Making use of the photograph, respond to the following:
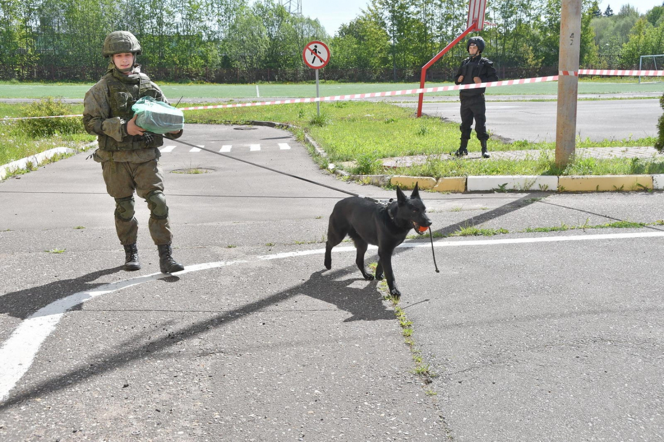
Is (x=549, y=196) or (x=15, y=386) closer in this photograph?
(x=15, y=386)

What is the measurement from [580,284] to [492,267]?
28.2 inches

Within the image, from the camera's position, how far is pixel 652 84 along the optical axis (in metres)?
38.5

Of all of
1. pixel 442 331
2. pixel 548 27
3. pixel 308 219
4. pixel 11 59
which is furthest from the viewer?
pixel 548 27

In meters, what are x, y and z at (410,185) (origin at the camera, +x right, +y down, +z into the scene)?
(1.11, -0.51, 8.24)

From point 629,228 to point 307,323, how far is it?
3.92 metres

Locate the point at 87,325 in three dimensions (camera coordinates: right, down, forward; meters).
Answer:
(-1.60, 0.69, 3.83)

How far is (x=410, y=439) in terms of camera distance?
102 inches

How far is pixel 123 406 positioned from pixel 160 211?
2.30 meters

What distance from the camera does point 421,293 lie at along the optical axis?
4344mm

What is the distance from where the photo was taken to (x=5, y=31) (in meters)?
54.6

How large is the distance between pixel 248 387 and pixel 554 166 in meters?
6.72

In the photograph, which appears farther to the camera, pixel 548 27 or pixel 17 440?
pixel 548 27

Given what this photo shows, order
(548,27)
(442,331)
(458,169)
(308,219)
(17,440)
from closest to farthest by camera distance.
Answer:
(17,440), (442,331), (308,219), (458,169), (548,27)

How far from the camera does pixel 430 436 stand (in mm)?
2605

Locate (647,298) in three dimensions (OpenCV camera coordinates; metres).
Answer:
(2.24, 0.55, 4.14)

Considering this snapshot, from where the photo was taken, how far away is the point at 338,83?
4994 cm

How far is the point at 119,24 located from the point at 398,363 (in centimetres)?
6552

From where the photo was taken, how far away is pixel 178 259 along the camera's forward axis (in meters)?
5.27

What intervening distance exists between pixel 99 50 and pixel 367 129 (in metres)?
49.4

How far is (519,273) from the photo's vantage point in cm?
474

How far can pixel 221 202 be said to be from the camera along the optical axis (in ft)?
25.6

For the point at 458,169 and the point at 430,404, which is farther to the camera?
the point at 458,169
